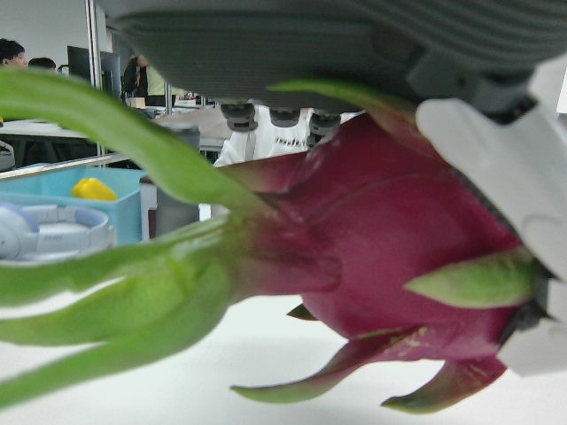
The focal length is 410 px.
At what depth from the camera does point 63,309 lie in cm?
11.3

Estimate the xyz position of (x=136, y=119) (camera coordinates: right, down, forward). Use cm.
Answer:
(-3.8, -2.4, 10.6)

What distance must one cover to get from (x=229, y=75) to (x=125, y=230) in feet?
2.267

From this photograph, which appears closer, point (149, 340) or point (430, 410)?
point (149, 340)

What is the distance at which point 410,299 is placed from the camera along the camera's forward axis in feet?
0.390

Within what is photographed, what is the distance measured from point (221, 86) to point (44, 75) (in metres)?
0.044

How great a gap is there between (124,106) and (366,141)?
65mm

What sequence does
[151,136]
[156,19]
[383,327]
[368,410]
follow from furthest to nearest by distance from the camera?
1. [368,410]
2. [383,327]
3. [151,136]
4. [156,19]

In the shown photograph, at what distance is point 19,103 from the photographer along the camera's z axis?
10.2cm

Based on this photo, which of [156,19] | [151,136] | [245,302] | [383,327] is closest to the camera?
[156,19]

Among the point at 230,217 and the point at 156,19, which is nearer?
the point at 156,19

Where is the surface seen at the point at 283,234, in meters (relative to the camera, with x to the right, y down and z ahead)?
(-0.001, 0.007, 0.121)

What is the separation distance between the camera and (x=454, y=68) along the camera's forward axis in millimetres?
70

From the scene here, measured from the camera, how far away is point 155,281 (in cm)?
11.5

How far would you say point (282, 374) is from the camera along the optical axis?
0.335m

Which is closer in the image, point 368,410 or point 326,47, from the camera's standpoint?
point 326,47

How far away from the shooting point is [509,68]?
0.067 meters

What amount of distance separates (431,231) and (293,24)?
0.212ft

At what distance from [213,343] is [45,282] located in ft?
0.901

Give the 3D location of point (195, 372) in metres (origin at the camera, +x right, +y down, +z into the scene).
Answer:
(-0.073, 0.132, 0.335)

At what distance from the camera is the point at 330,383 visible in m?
0.142

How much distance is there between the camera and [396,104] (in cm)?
9.0

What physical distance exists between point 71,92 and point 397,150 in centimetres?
8.4
